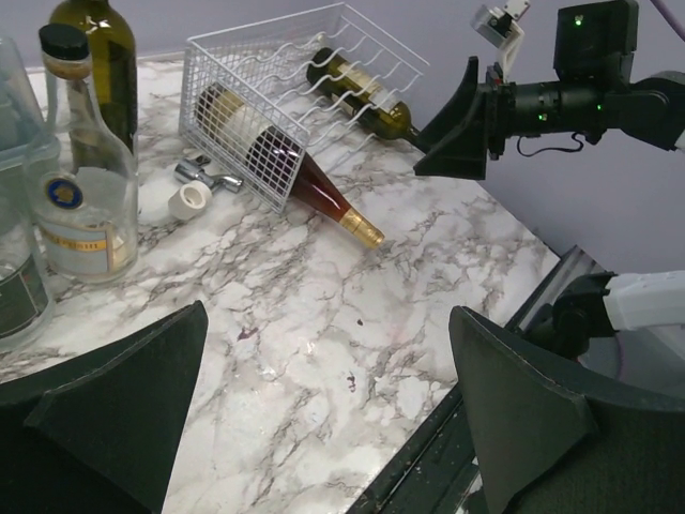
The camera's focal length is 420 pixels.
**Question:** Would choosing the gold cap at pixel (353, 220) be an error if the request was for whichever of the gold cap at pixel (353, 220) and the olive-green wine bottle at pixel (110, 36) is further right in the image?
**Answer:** no

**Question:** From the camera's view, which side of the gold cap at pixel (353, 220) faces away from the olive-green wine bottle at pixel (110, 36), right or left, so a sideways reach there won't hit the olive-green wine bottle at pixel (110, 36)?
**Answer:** right

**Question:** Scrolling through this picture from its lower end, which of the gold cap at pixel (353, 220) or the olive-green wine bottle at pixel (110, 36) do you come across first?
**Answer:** the gold cap

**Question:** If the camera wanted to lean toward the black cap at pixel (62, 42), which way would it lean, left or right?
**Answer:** left

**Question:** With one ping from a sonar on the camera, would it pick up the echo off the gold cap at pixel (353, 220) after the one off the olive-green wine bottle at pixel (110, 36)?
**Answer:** yes

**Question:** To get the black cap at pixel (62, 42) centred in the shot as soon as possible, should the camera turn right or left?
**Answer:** left

